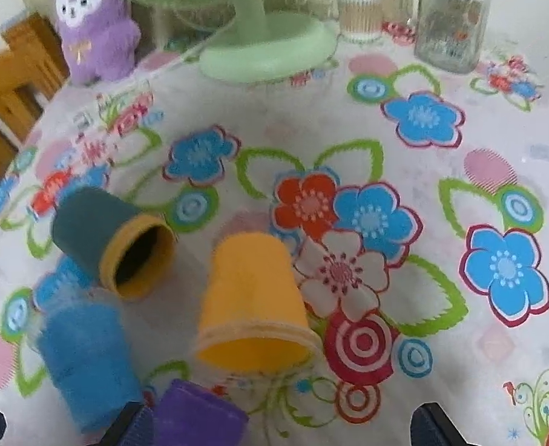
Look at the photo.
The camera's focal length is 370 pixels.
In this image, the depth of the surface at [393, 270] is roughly 256 mm.
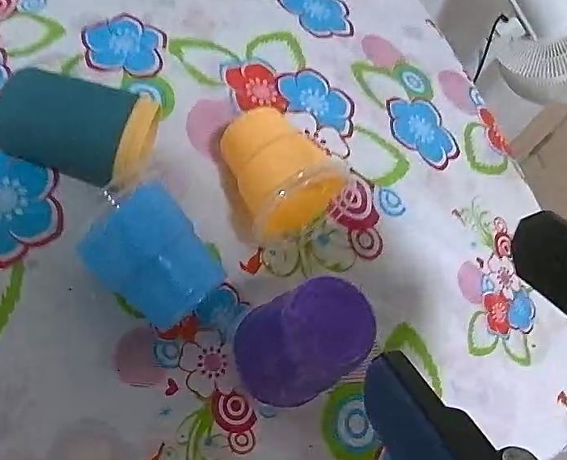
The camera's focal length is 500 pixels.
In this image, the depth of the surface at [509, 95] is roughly 1249 mm.
